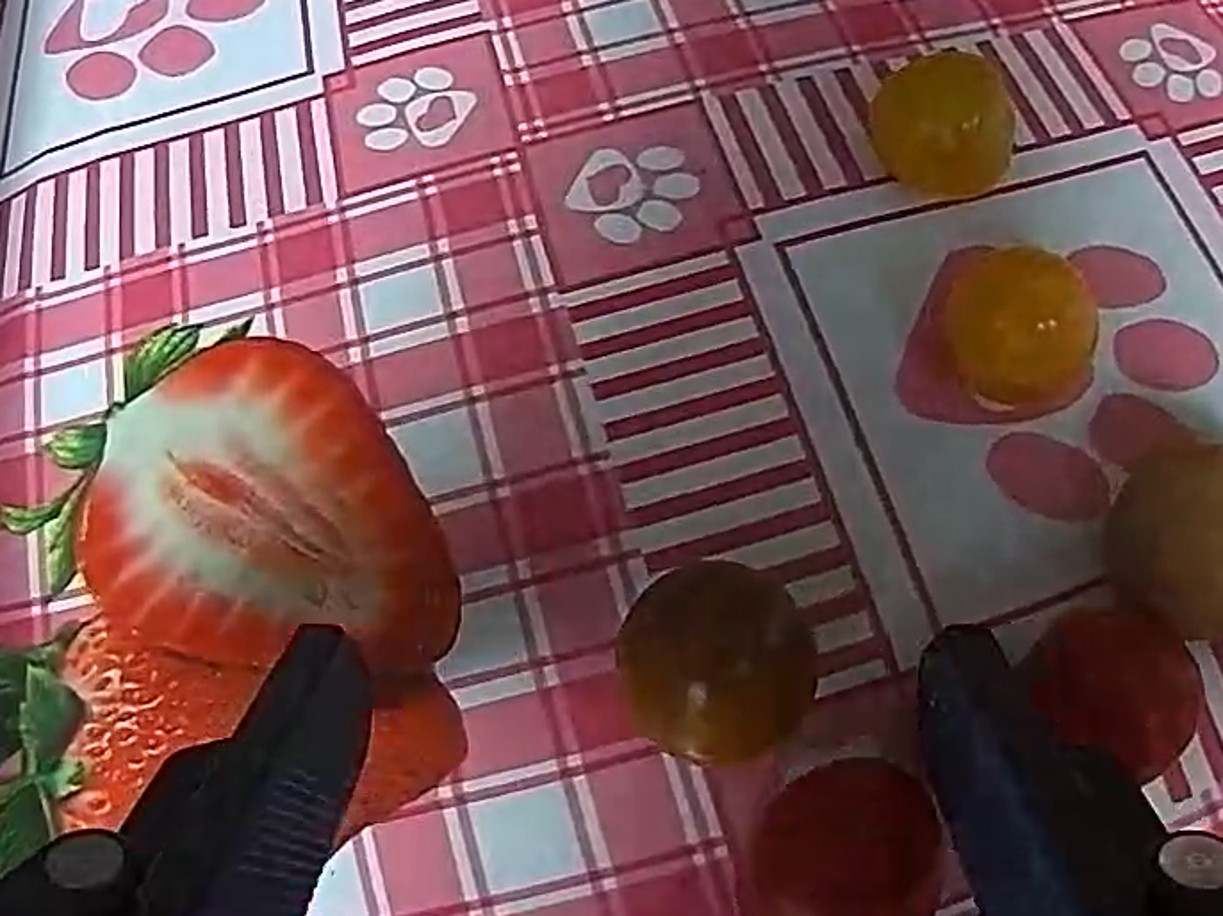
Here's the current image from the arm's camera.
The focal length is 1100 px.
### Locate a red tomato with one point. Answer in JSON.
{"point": [847, 863]}

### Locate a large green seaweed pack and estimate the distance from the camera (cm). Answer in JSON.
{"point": null, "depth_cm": null}

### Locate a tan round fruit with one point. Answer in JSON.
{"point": [1204, 542]}

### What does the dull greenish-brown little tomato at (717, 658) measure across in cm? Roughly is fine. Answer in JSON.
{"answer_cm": 2}

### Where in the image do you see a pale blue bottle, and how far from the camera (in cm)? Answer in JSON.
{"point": null, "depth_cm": null}

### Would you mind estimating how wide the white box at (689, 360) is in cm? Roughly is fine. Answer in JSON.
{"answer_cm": null}

